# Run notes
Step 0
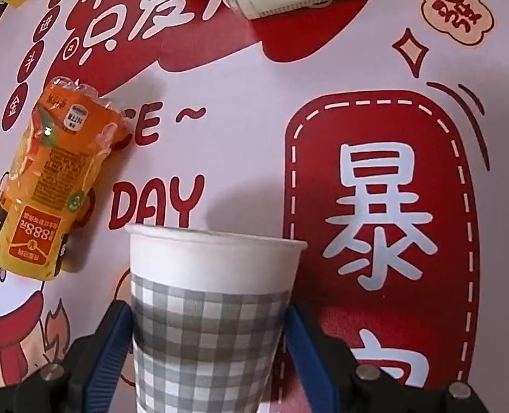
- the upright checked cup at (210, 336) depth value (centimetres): 10.1
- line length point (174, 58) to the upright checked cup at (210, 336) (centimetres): 19.3
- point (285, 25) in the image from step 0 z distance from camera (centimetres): 19.0
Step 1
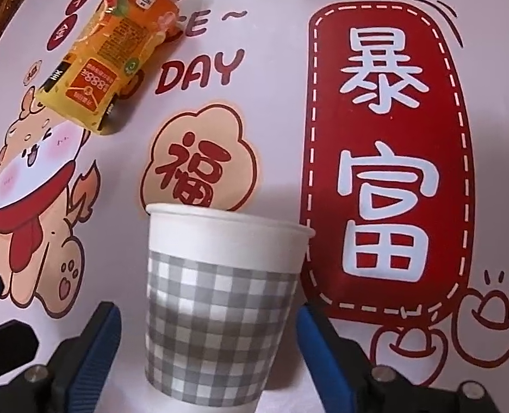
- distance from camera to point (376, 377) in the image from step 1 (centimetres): 7.5
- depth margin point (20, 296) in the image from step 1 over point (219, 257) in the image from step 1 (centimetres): 11.9
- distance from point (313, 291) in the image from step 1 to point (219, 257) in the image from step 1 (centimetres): 6.9
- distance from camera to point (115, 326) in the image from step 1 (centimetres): 10.6
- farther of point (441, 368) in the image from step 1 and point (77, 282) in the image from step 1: point (77, 282) in the image from step 1
